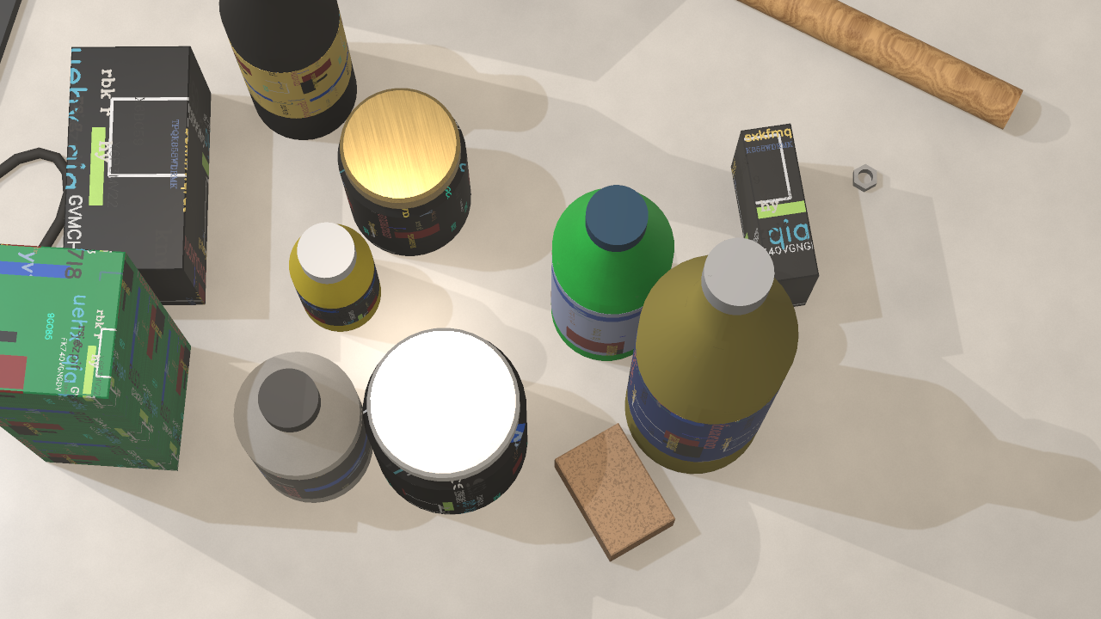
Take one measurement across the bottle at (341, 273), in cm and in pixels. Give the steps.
Physical size: about 4.4 cm
Edge pixels: (296, 292), (373, 261)
Size in the image = sqrt((373 - 296)^2 + (292 - 261)^2) = 83 px
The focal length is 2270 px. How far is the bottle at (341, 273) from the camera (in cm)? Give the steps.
Distance from the camera = focal length * physical size / size in the image = 2270 * 4.4 / 83 = 120.3 cm
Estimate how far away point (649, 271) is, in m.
1.122
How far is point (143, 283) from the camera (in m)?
1.111
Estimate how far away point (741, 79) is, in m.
1.300
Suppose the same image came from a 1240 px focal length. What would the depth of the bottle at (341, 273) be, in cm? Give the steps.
Distance from the camera = focal length * physical size / size in the image = 1240 * 4.4 / 83 = 65.7 cm
